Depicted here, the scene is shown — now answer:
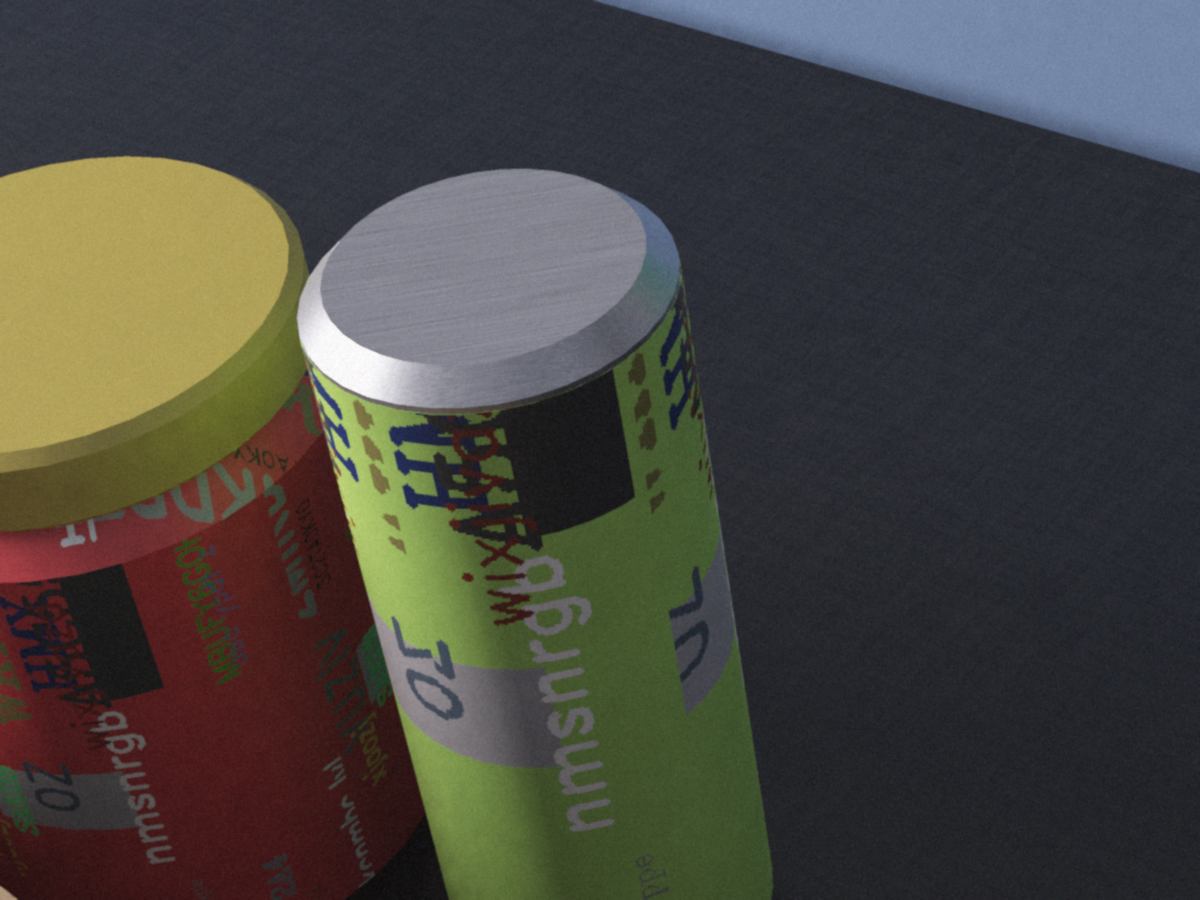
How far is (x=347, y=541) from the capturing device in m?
0.42

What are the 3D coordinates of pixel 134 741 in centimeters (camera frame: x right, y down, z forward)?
(-7.2, 4.5, 41.6)

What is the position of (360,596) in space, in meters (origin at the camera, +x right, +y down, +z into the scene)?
(-0.038, 0.023, 0.432)

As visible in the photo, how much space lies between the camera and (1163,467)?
0.52m

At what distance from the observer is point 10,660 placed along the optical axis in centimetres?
40.5

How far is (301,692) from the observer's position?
1.396 ft

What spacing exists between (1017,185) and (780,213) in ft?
0.17

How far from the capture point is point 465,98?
65.7 cm

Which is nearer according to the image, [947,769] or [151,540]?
[151,540]

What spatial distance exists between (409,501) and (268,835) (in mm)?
96

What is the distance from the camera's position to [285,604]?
0.41 metres

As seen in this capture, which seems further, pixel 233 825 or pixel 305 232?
pixel 305 232

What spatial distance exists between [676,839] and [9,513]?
0.11m

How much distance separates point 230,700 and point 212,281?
0.07 metres

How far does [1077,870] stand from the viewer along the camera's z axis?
443 millimetres

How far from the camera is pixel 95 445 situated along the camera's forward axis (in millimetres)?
386

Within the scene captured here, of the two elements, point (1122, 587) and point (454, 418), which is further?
point (1122, 587)

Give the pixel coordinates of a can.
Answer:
(541, 538)
